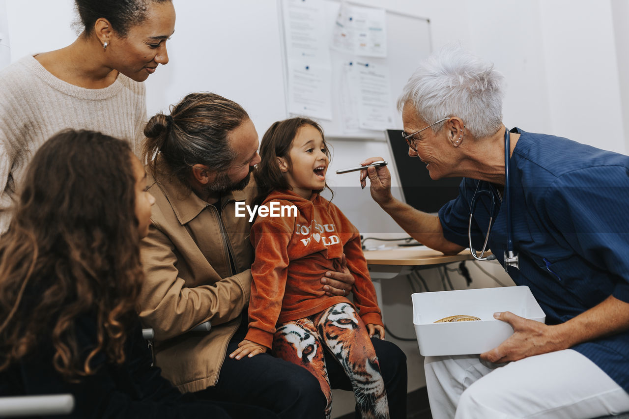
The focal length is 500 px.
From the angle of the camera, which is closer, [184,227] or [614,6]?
[184,227]

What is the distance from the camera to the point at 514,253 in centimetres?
129

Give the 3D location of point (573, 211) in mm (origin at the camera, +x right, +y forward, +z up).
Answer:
(559, 1069, -4)

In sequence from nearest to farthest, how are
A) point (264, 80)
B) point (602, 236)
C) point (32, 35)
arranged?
point (602, 236) → point (32, 35) → point (264, 80)

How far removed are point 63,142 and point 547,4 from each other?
2.81 meters

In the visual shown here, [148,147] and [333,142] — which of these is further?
[333,142]

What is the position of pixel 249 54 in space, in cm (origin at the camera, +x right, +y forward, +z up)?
(-28, 213, 66)

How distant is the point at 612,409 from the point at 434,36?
224 cm

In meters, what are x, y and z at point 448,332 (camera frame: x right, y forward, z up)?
(0.30, 1.12, -0.28)

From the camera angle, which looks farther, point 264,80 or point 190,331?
point 264,80

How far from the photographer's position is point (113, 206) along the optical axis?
870mm

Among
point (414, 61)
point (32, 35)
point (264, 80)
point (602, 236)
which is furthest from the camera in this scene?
point (414, 61)

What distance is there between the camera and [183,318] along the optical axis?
1201 mm

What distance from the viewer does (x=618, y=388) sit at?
3.30 feet

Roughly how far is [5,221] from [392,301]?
172cm

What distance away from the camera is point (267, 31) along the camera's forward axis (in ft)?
7.18

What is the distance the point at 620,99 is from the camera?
249cm

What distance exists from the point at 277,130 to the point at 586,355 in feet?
3.64

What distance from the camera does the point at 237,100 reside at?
209cm

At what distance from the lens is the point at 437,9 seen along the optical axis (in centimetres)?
281

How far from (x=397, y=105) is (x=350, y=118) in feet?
2.96

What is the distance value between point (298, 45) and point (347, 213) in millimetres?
801

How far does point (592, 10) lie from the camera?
101 inches
